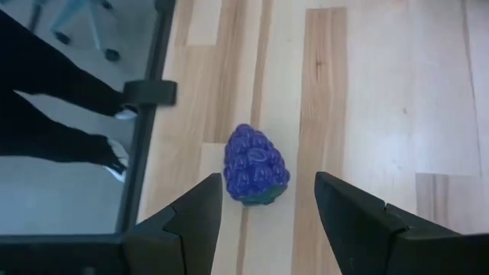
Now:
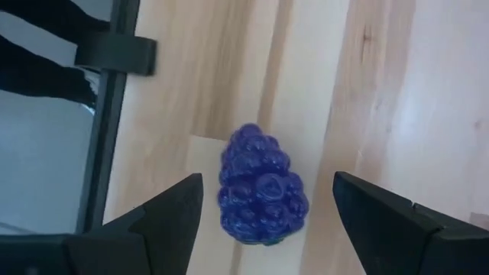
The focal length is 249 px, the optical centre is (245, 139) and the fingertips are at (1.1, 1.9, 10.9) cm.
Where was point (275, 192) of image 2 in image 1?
[261, 158]
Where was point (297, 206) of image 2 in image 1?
[279, 171]
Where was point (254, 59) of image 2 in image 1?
[244, 85]
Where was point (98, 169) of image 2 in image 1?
[134, 179]
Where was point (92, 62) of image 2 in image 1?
[131, 101]
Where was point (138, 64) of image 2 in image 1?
[164, 98]
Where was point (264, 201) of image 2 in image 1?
[254, 165]
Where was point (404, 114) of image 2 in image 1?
[353, 112]
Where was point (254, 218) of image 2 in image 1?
[248, 178]
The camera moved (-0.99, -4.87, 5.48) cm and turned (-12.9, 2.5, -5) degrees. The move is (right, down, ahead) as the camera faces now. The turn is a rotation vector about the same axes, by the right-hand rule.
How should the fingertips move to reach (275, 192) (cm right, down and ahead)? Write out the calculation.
In image 1: (261, 158)
Lens distortion: small
With the camera's turn undone = (261, 158) rotated by (12.9, -2.5, 5) degrees = (251, 103)
Parallax in y = 103 - 192 = -89 px
Pixels from centre = 103 - 139 = -36 px
Depth = (focal length * move down - pixels from centre * move ahead) / parallax = (249 * (-4.87) - (-36) * 5.48) / (-89) = (-1212.63 - (-197.28)) / (-89) = -1015.35 / (-89) = 11.4 cm
Right of the camera = (x - centre x) * depth / focal length = (275 - 245) * 11.4 / 249 = 1.4 cm
Down from the camera = (y - centre y) * depth / focal length = (192 - 139) * 11.4 / 249 = 2.4 cm
Offset = (right, down, depth) - fingertips = (1.4, 2.4, 11.4) - (1.1, 1.9, 10.9) = (0.3, 0.5, 0.5) cm
Is that point where the fingertips would close? yes
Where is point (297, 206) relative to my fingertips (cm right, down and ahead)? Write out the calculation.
In image 1: (279, 171)
Lens distortion: small
With the camera's turn undone = (279, 171) rotated by (12.9, -2.5, 5) degrees = (267, 117)
Parallax in y = 117 - 206 = -89 px
Pixels from centre = 117 - 139 = -22 px
Depth = (focal length * move down - pixels from centre * move ahead) / parallax = (249 * (-4.87) - (-22) * 5.48) / (-89) = (-1212.63 - (-120.56)) / (-89) = -1092.07 / (-89) = 12.3 cm
Right of the camera = (x - centre x) * depth / focal length = (297 - 245) * 12.3 / 249 = 2.6 cm
Down from the camera = (y - centre y) * depth / focal length = (206 - 139) * 12.3 / 249 = 3.3 cm
Offset = (right, down, depth) - fingertips = (2.6, 3.3, 12.3) - (1.1, 1.9, 10.9) = (1.5, 1.4, 1.4) cm
Is that point where the fingertips would close? no
